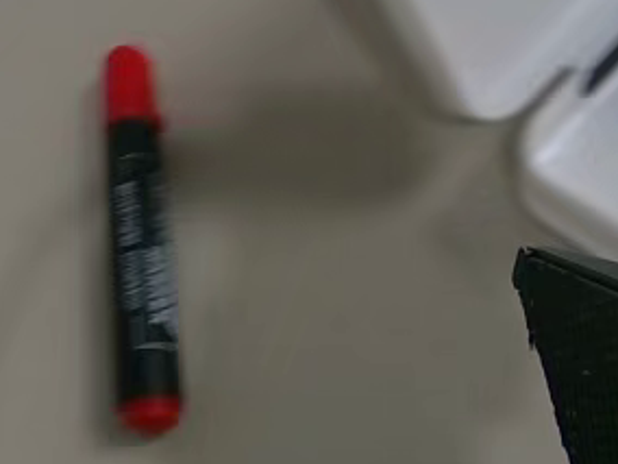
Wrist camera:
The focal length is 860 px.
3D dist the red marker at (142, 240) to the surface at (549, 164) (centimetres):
11.1
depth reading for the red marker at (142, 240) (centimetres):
24.4
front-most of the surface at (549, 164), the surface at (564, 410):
surface at (564, 410)
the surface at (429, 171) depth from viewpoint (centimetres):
23.9
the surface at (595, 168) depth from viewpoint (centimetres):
22.7
